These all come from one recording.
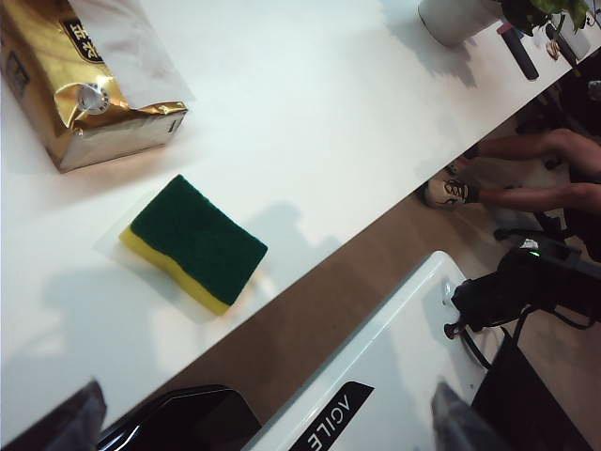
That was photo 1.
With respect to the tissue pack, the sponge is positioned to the right in the frame.
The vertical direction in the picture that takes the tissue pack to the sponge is down.
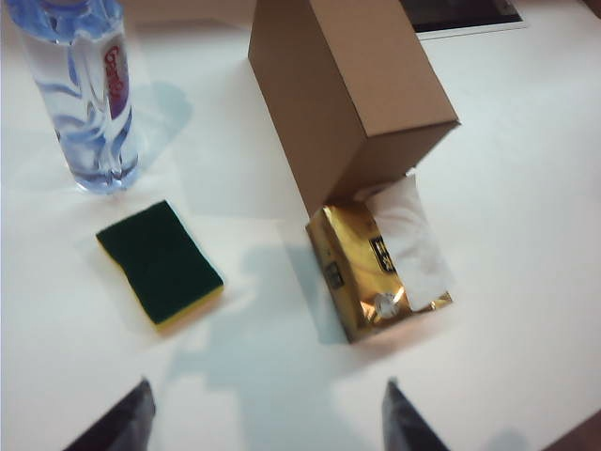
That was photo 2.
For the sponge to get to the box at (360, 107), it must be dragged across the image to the right.
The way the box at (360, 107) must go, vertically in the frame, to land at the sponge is down.
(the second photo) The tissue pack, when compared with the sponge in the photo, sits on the right.
